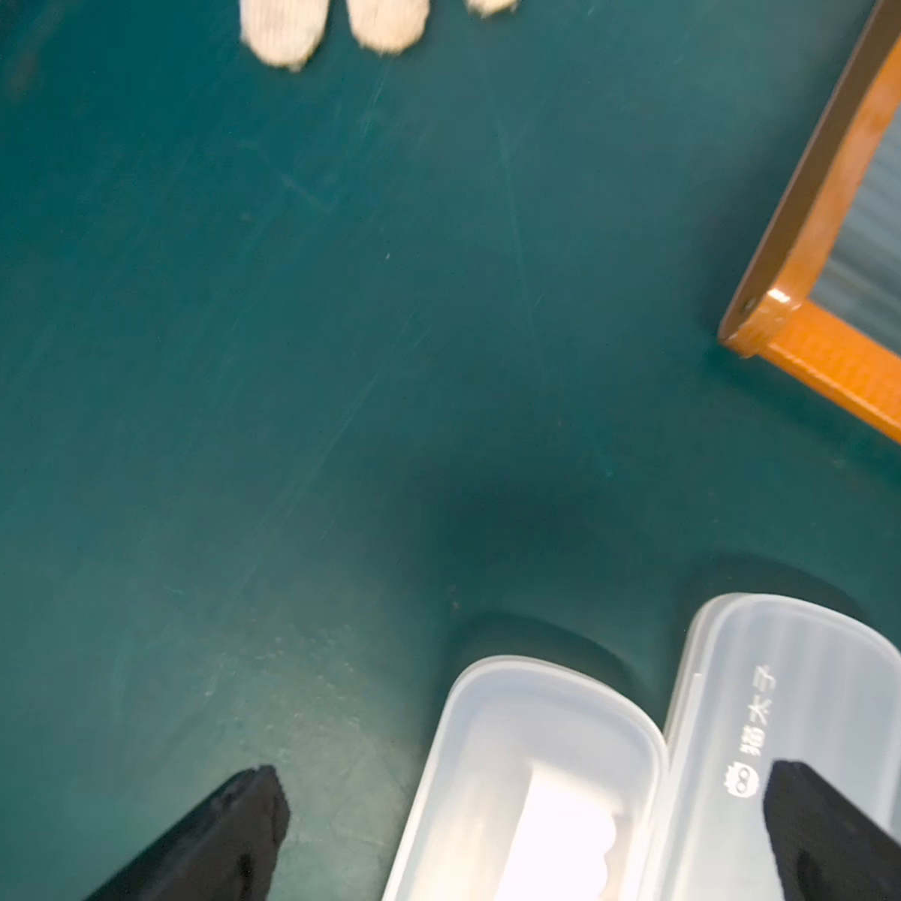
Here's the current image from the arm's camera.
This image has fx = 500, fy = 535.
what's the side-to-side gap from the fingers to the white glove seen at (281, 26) 8.8 centimeters left.
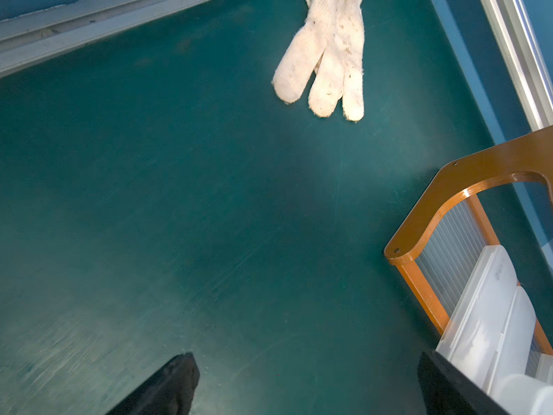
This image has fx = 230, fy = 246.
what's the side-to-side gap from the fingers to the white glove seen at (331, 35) 2.5 centimeters right.
